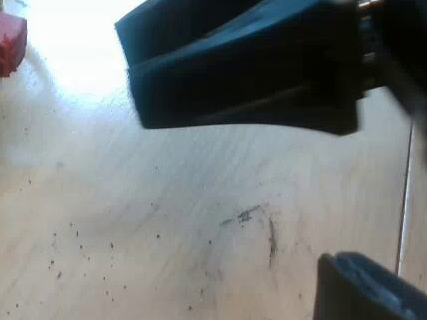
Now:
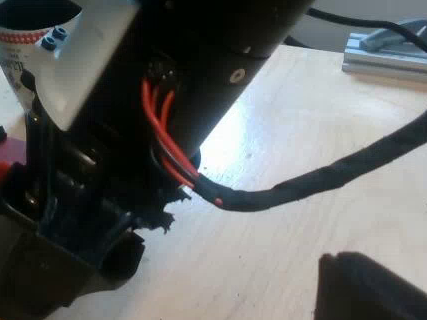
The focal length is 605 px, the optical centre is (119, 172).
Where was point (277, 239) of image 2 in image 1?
[193, 153]
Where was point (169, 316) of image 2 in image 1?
[79, 221]
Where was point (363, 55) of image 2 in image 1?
out of view
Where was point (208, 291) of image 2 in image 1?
[121, 199]
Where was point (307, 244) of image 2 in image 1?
[222, 160]
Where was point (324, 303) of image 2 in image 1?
on the gripper
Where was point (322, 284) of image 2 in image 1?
on the gripper
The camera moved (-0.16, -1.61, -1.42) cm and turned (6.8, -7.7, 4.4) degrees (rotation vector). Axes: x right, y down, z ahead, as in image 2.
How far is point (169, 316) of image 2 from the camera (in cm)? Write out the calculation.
Match in image 1: (79, 221)
Lens distortion: small
Without the rotation = (79, 221) rotated by (-6.8, 7.7, -4.4) degrees = (167, 294)
Parallax in y = 294 - 316 = -22 px
Pixels from centre = 294 - 172 = 122 px
Depth = (focal length * move down - pixels from centre * move ahead) / parallax = (605 * (-1.61) - 122 * (-1.42)) / (-22) = (-974.05 - (-173.24)) / (-22) = -800.81 / (-22) = 36.4 cm
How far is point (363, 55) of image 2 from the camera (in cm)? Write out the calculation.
Match in image 1: out of view, so can't triangulate
Depth by eye ≈ 53.7 cm
